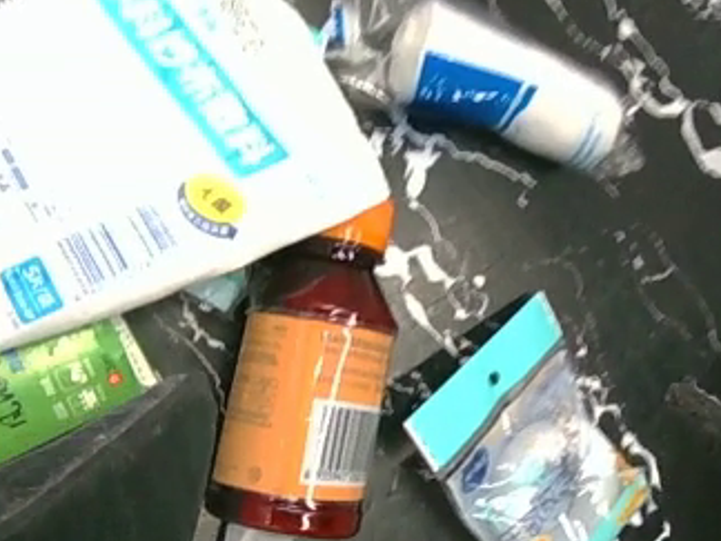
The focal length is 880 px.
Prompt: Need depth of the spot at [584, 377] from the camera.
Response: 32.3 centimeters.

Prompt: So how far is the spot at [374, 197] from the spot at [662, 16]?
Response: 17.5 centimeters.

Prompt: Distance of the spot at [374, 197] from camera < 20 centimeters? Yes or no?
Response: No.

